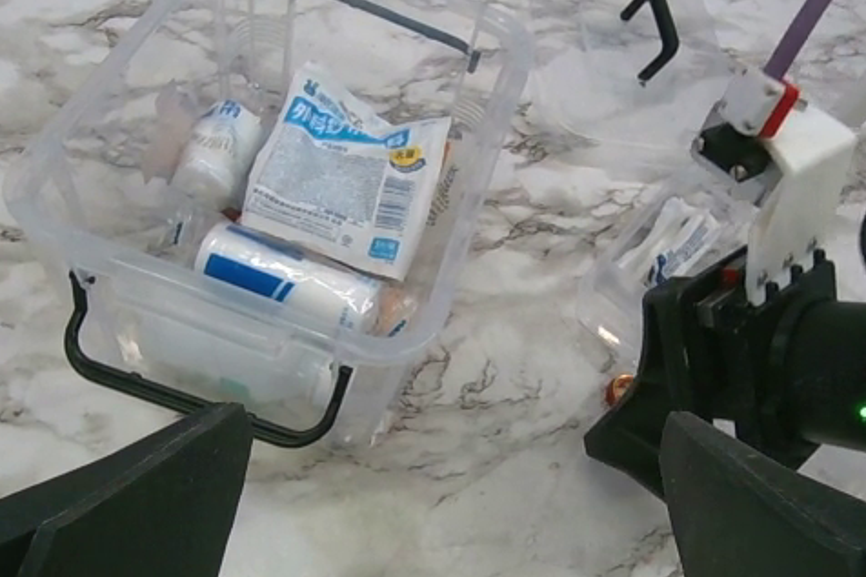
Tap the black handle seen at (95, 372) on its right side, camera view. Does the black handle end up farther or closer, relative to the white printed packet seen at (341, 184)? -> farther
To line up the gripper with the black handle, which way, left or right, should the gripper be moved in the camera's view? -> left
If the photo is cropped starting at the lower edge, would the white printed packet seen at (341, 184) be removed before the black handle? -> no
